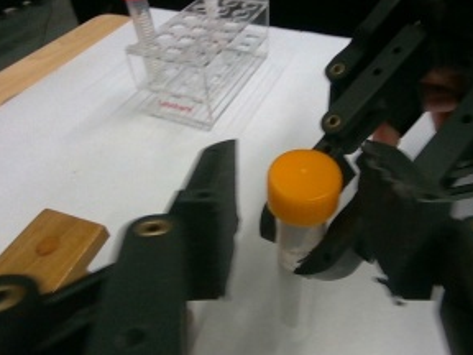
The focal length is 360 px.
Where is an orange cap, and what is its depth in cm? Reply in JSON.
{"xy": [306, 178], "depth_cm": 9.8}
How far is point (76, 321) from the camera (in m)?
0.061
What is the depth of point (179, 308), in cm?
5.2
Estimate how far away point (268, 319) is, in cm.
21.9
